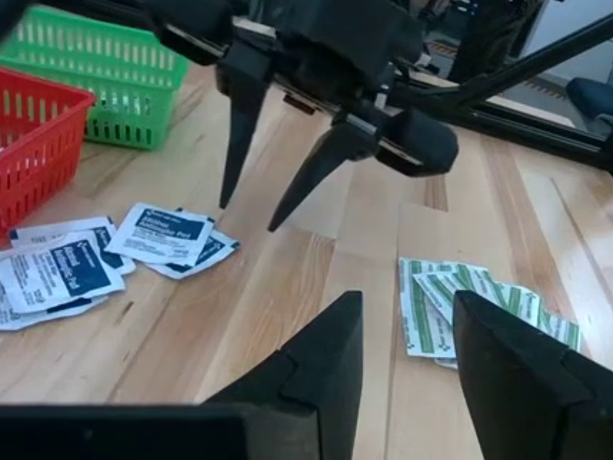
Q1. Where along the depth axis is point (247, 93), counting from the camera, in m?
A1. About 0.265 m.

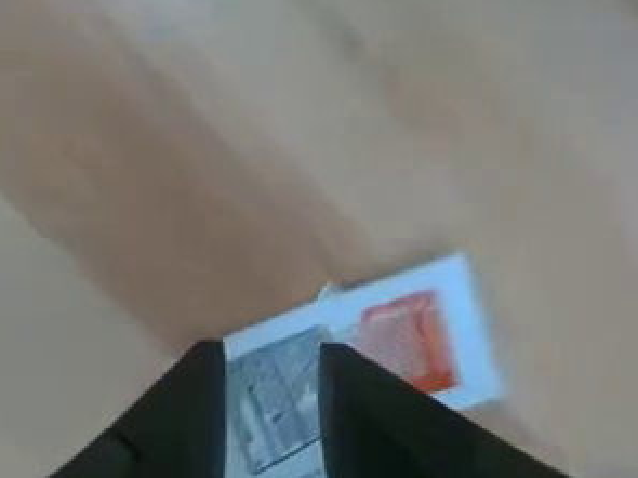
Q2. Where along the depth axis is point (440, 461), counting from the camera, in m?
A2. About 0.071 m.

